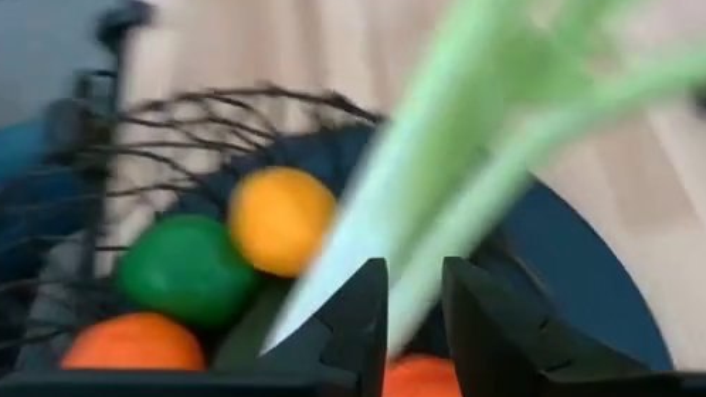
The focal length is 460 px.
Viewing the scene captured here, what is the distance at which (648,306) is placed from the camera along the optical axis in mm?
271

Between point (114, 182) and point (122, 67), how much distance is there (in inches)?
4.86

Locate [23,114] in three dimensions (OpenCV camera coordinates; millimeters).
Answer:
(-1065, -272, 1504)

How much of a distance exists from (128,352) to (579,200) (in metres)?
0.285

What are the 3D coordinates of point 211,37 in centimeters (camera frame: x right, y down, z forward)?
(-13.0, -14.9, 42.7)

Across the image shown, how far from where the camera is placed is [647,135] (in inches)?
12.69

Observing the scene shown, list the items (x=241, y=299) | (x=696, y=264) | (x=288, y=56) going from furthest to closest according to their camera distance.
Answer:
(x=288, y=56), (x=696, y=264), (x=241, y=299)

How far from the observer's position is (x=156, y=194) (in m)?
0.359

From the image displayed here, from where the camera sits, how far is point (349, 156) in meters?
0.343

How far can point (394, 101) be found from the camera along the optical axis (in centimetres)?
36.6

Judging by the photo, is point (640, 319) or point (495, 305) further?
point (640, 319)

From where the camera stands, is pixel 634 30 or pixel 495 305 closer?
pixel 495 305

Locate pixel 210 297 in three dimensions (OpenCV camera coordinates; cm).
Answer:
(-7.5, 5.2, 24.5)

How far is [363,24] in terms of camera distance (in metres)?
0.408

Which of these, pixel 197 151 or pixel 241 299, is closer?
pixel 241 299

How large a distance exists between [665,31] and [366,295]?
0.405 m

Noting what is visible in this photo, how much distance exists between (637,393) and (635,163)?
0.328 m

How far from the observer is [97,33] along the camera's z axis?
449 millimetres

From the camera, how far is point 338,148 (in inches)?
13.71

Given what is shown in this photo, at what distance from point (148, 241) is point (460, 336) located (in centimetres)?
22.1

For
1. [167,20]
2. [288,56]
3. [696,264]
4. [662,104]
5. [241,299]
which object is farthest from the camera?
[167,20]

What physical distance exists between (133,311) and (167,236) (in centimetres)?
4.9

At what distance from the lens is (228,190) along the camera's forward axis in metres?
0.334
